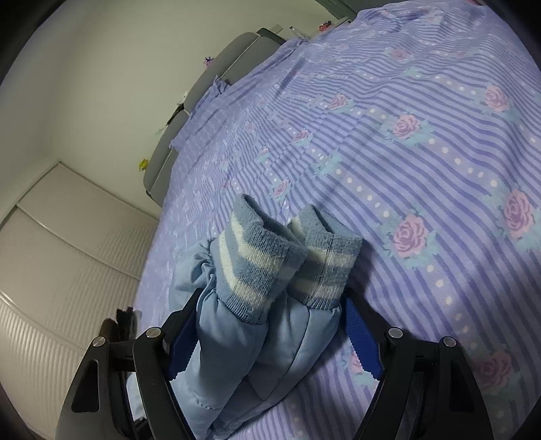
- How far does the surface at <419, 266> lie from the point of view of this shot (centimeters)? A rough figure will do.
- 7 cm
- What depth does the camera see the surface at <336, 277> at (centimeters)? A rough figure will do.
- 9 cm
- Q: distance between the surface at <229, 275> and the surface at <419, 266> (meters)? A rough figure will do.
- 0.08 m
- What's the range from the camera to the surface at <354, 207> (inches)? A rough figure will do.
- 4 in
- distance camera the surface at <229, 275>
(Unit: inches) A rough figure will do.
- 3 in
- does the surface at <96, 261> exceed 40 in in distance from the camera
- Yep
